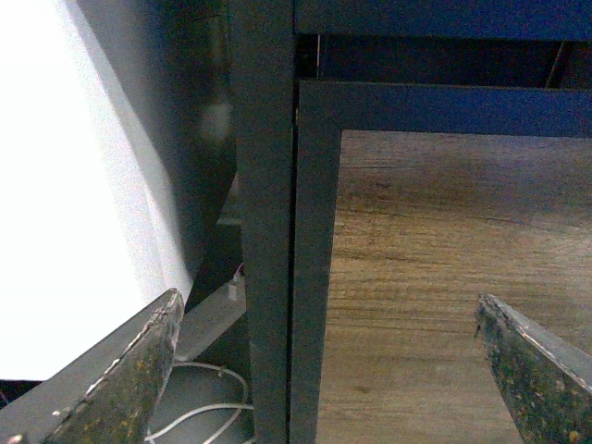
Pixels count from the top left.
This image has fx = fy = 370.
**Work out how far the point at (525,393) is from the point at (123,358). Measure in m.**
0.086 m.

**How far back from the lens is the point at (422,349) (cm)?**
33.0 cm.

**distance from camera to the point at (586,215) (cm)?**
25.0 cm.

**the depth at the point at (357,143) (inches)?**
8.8 in.

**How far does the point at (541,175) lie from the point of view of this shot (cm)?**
23.4 cm.

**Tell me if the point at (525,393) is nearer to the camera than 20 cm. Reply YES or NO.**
YES.

